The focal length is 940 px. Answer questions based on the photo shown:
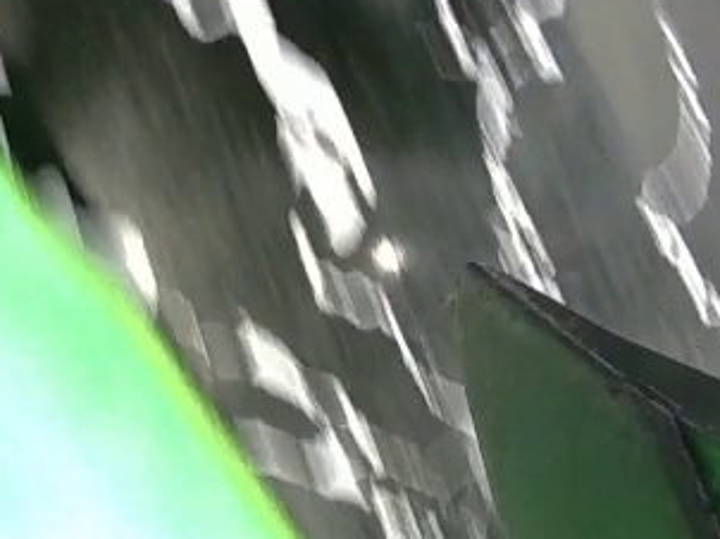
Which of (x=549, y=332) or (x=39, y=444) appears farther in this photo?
(x=39, y=444)

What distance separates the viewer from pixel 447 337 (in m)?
0.203

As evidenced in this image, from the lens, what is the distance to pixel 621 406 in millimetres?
98

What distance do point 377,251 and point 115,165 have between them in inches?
2.15

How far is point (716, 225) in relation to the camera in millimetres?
198

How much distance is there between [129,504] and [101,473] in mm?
11

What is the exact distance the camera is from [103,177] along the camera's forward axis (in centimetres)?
17.1

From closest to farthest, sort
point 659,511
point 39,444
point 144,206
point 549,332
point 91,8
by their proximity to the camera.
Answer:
point 659,511, point 549,332, point 91,8, point 144,206, point 39,444

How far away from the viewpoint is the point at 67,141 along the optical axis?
6.53 inches

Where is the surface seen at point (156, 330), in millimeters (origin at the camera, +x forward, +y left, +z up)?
(191, 42, -12)

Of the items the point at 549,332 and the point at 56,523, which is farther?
the point at 56,523

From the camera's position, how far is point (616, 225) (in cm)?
19.5

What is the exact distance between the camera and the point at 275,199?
0.589ft

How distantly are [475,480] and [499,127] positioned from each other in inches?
3.45

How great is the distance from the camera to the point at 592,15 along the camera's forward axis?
170 millimetres

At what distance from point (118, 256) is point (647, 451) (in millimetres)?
116

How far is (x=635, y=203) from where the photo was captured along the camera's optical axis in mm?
193

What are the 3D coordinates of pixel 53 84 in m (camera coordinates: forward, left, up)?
(0.160, 0.055, 0.033)

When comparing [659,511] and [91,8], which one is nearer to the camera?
[659,511]

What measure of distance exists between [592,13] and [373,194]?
5.1cm

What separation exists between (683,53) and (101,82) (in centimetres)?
10.6

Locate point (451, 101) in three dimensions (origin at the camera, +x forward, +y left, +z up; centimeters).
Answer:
(17.5, -1.7, 3.1)

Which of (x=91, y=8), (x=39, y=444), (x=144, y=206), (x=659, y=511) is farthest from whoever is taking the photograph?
(x=39, y=444)
